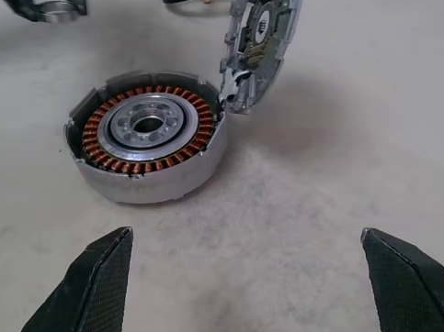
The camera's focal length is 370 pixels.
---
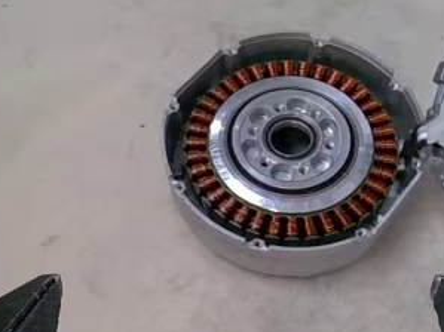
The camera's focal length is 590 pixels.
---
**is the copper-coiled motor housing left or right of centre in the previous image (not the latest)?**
left

